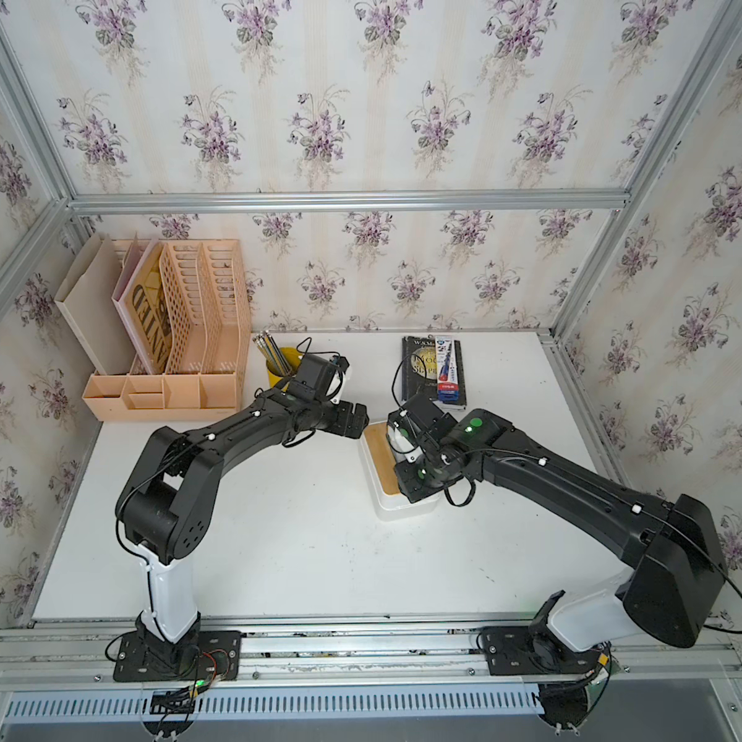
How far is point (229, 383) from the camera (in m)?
1.017
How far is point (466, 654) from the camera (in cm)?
76.1
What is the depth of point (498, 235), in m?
1.074
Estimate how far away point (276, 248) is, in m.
1.088
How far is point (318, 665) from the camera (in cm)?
73.7
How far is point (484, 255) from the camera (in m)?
1.106
